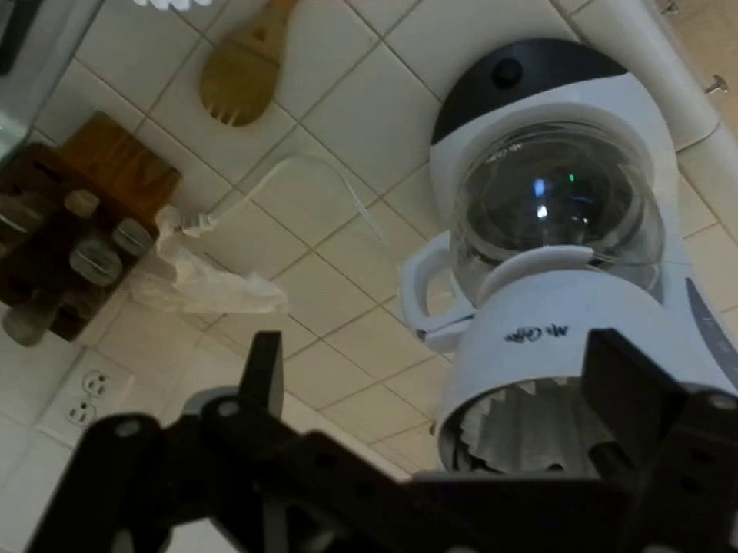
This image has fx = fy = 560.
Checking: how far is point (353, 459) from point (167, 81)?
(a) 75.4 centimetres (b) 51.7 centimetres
(b) 51.7 centimetres

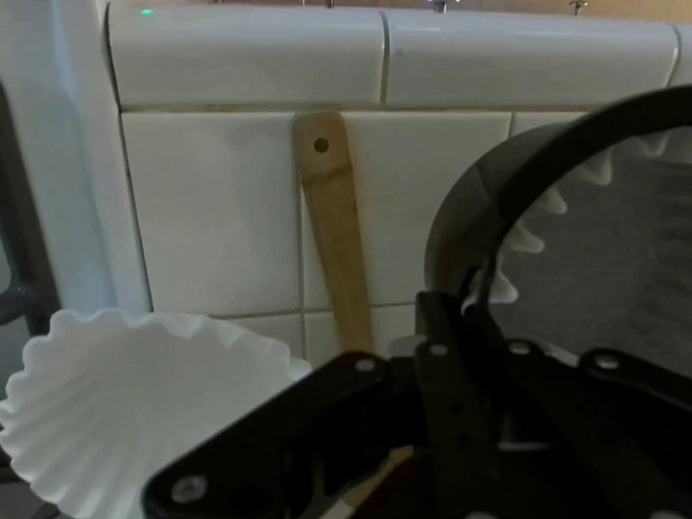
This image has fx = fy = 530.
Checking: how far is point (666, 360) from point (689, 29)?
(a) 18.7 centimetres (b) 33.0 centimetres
(a) 18.7 centimetres

